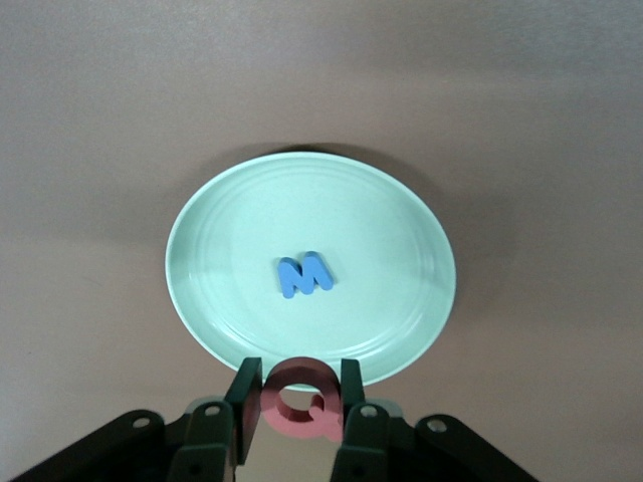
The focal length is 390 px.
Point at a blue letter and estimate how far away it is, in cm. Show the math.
Pixel: (302, 276)
Edges: (279, 280), (326, 269)
Apparent size = √((326 - 279)² + (280 - 269)²) = 48 px
Physical size ≈ 3.5 cm
Distance from the camera = focal length × physical size / apparent size = 390 × 3.5 / 48 = 28.4 cm
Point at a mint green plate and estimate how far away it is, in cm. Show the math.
Pixel: (275, 206)
Edges: (167, 250), (454, 280)
Apparent size = √((454 - 167)² + (280 - 250)²) = 289 px
Physical size ≈ 19.3 cm
Distance from the camera = focal length × physical size / apparent size = 390 × 19.3 / 289 = 26.0 cm
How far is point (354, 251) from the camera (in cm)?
27.9
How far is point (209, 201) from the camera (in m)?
0.254
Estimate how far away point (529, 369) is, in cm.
33.1
